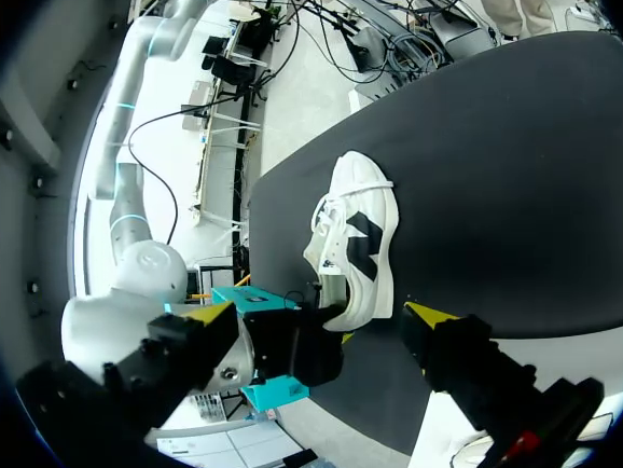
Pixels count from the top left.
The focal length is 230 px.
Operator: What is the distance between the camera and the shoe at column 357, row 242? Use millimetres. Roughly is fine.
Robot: The camera is 311 mm from the shoe at column 357, row 242.
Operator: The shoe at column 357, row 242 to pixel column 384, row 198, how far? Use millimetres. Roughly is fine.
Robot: Around 83 mm, point to point.
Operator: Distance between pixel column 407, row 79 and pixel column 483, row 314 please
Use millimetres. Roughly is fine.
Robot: That's roughly 1147 mm.
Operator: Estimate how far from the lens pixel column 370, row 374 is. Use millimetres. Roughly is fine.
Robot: 366 mm from the camera.
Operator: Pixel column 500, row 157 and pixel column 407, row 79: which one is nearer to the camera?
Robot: That would be pixel column 500, row 157.
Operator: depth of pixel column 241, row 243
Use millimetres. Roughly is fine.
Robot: I'd estimate 3243 mm.
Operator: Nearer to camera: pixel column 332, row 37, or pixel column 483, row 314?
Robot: Pixel column 483, row 314 is in front.
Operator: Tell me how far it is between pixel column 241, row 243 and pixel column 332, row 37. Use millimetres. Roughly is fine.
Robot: About 2921 mm, straight-line.
